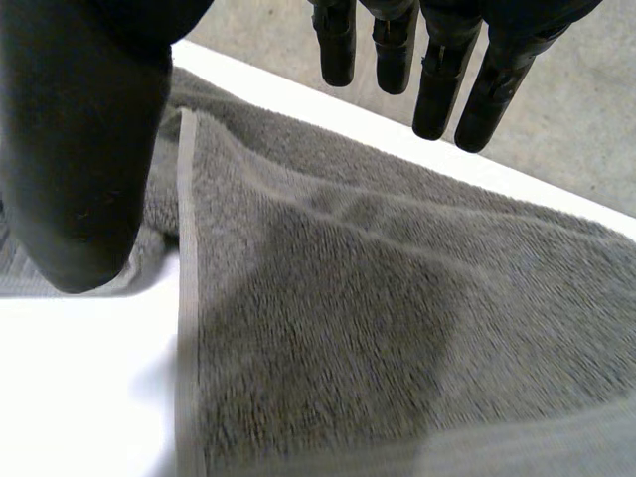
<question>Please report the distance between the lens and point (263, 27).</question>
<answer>73.1 cm</answer>
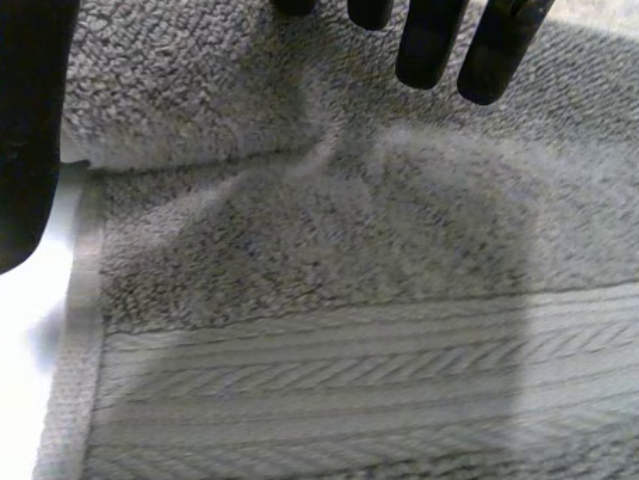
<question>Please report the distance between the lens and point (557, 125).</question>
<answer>18.2 cm</answer>
